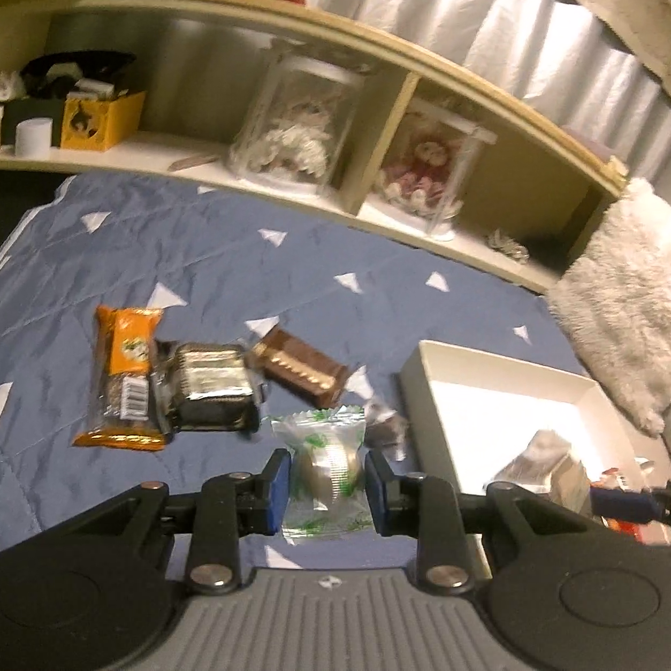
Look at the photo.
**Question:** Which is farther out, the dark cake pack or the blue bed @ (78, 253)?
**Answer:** the blue bed

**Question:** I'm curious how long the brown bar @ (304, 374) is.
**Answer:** approx. 3.5 inches

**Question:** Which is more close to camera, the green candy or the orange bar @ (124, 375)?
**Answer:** the green candy

